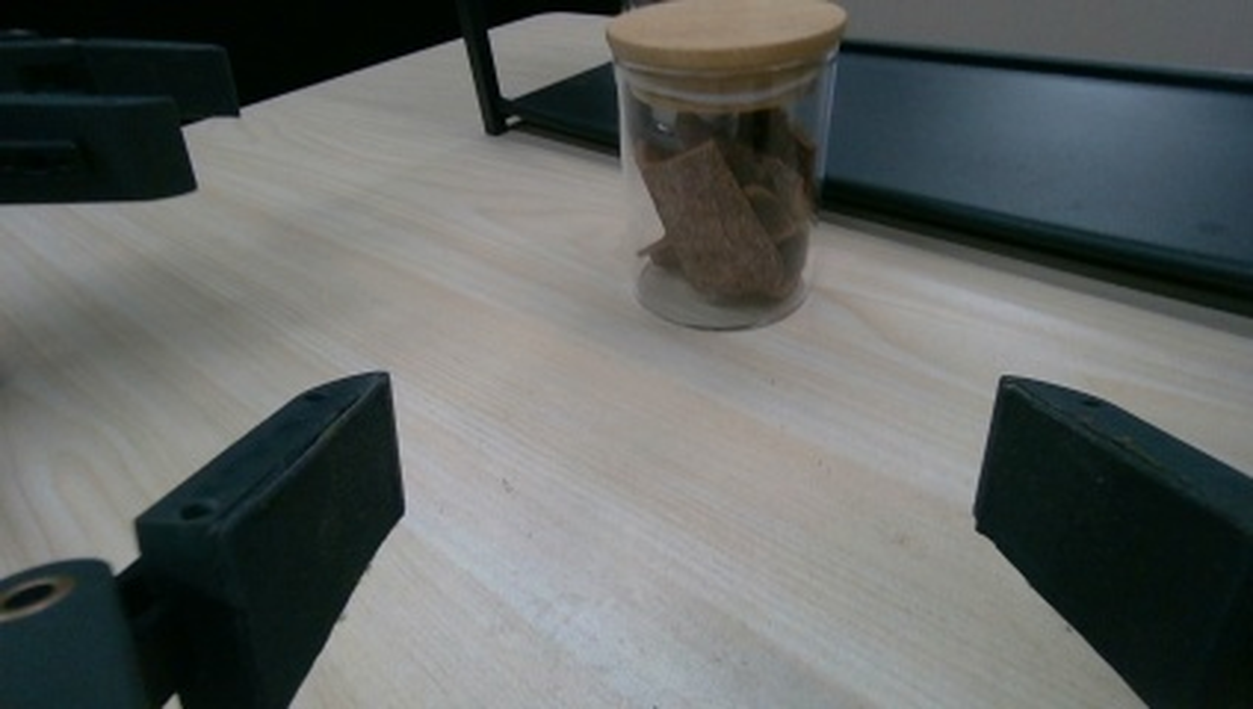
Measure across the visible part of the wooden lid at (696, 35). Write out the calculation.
Actual span: about 6.2 cm
Edges: (607, 35), (840, 35)
Span in pixels = 840 - 607 = 233 px
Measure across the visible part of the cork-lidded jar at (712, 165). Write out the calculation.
Actual span: about 6.0 cm
Edges: (625, 165), (823, 165)
Span in pixels = 823 - 625 = 198 px
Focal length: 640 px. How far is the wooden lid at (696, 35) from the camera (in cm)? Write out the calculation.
Distance = focal length * actual span / span in pixels = 640 * 6.2 / 233 = 17.0 cm
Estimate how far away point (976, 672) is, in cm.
12.3
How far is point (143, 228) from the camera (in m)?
0.310
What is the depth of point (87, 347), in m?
0.234
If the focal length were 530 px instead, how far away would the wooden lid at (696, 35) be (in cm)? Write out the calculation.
Distance = focal length * actual span / span in pixels = 530 * 6.2 / 233 = 14.1 cm
